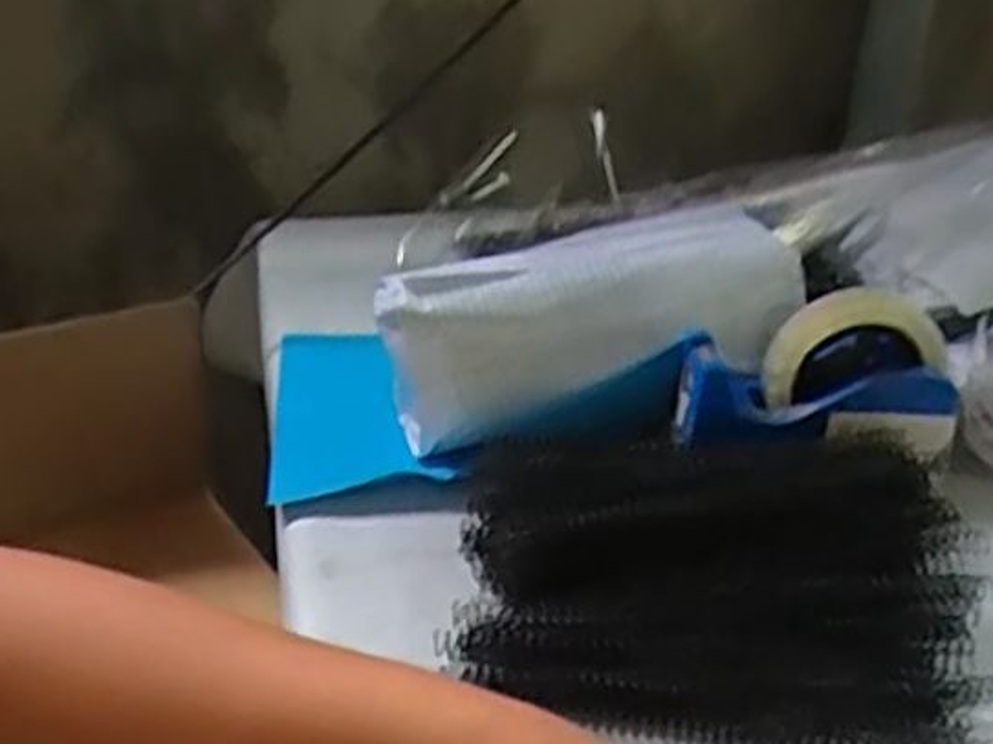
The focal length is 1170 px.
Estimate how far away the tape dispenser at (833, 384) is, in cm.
67.9
